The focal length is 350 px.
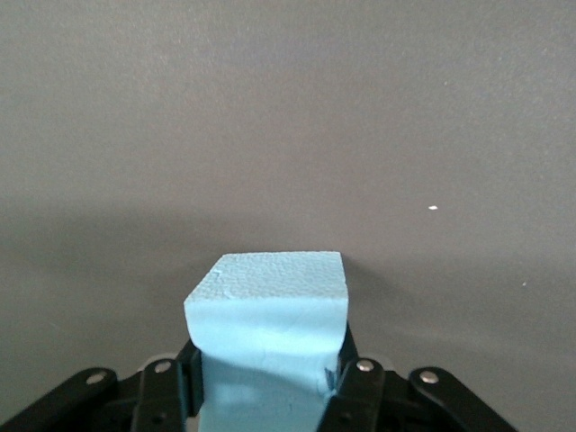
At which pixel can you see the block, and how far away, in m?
(270,334), 0.125 m

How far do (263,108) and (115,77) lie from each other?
0.078m

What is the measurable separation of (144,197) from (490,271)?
183mm

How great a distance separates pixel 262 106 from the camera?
0.563 feet

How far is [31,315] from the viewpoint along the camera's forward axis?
0.205m

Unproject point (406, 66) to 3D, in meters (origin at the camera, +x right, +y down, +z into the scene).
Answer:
(0.054, -0.071, 0.162)

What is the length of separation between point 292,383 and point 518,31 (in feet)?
0.588

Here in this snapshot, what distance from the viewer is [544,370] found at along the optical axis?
18.0 centimetres

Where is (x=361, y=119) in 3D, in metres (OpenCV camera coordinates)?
(0.034, -0.047, 0.168)

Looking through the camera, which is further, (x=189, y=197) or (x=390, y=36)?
(x=189, y=197)

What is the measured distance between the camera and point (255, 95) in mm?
171

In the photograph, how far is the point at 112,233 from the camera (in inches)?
7.52

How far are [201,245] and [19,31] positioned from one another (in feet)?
0.471

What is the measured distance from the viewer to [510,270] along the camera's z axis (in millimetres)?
173

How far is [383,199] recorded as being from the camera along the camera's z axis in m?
0.174

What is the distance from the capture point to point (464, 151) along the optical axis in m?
0.166

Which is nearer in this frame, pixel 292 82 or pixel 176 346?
pixel 292 82

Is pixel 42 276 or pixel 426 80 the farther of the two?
pixel 42 276
